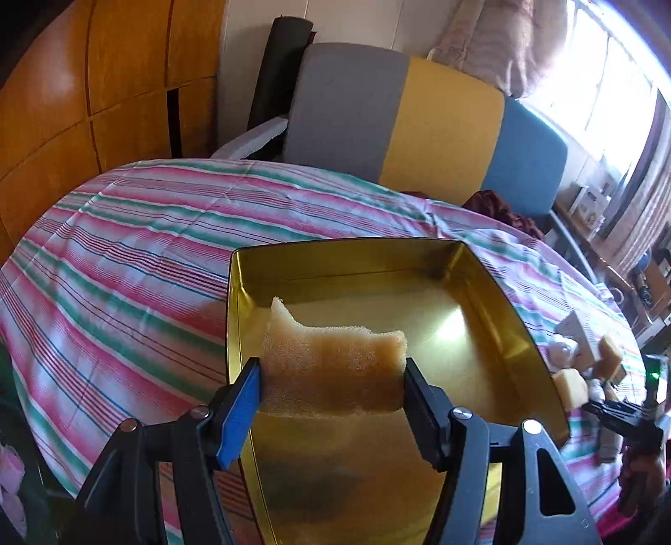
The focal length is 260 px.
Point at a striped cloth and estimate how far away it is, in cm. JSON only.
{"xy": [113, 290], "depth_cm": 23.6}
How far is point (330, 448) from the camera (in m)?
0.18
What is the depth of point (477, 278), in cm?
28.2
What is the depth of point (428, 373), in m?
0.23
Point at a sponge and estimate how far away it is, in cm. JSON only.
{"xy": [315, 371], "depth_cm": 10.9}
